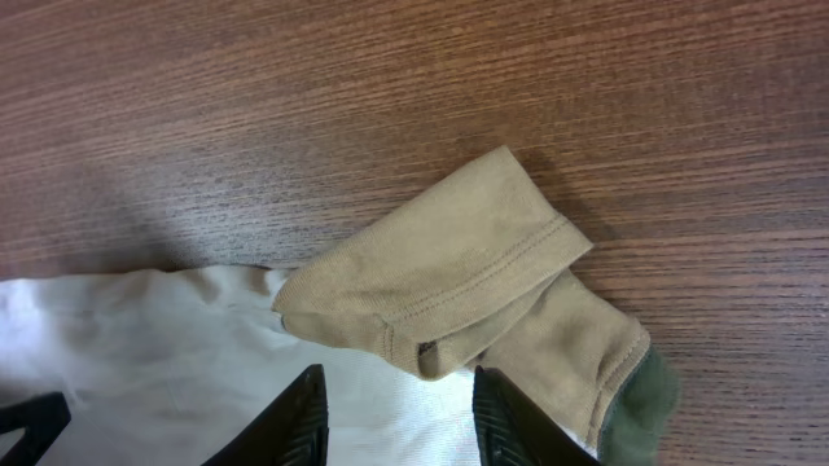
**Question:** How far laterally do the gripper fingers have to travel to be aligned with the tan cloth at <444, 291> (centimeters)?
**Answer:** right: 1.1

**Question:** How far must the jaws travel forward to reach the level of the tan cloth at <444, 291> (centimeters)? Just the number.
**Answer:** 4.9

